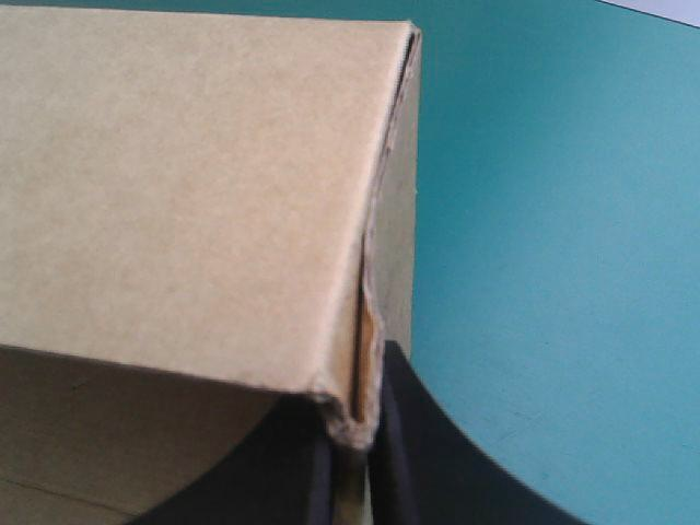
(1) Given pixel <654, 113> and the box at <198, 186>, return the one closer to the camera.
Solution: box at <198, 186>
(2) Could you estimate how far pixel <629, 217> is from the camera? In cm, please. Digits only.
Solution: 30
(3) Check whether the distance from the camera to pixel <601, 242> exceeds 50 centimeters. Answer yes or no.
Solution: No.
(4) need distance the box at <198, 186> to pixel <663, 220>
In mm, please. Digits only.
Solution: 280
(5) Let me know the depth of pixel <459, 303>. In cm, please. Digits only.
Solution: 29
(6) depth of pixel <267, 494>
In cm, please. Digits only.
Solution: 6
